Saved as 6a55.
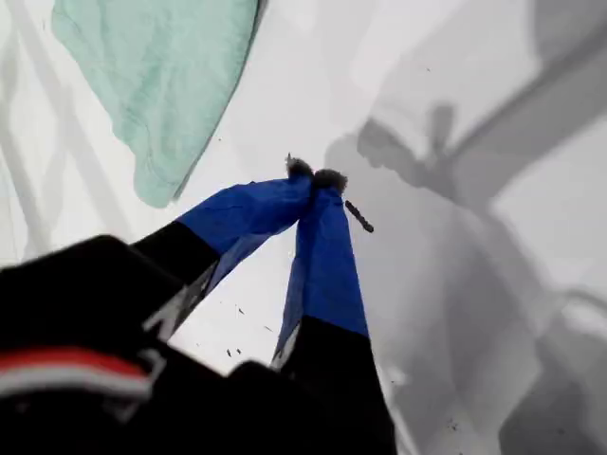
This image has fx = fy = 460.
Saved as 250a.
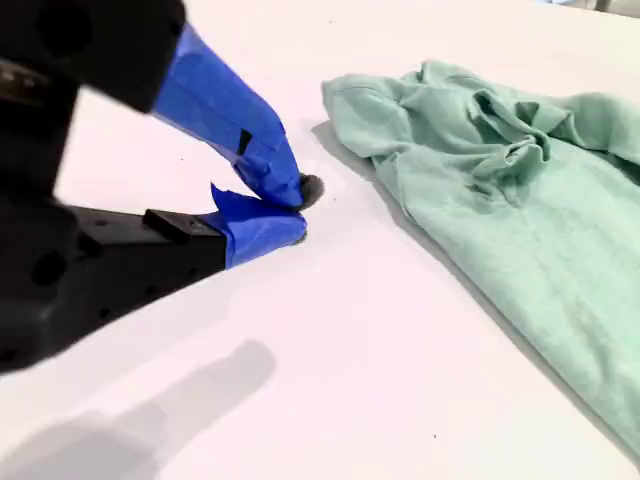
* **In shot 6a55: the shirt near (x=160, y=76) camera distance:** 8.9 inches.
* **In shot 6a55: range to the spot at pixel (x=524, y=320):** 5.5 inches.
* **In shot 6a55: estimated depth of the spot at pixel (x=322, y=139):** 6.8 inches.
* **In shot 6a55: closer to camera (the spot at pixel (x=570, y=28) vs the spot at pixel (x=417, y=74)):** The spot at pixel (x=570, y=28).
